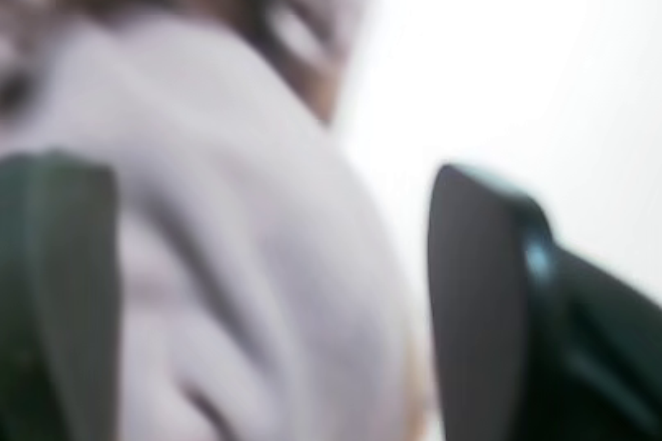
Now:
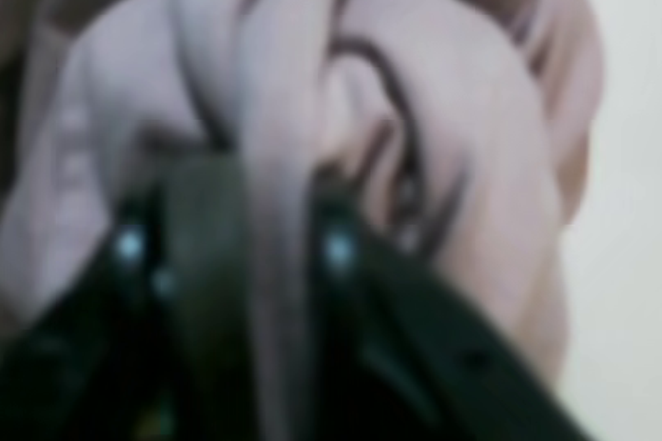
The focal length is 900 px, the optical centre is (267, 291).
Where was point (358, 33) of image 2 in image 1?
moved
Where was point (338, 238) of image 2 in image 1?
on the gripper
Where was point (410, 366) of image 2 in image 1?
on the gripper
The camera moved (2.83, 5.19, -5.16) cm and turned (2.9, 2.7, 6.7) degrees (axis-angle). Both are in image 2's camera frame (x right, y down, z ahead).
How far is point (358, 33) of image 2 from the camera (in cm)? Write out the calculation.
Same point in image 1: it moved, so can't triangulate
Estimated depth: about 12.2 cm
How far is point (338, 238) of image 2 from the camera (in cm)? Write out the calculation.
Same point in image 1: it moves with the camera, so can't triangulate
Estimated depth: about 10.0 cm
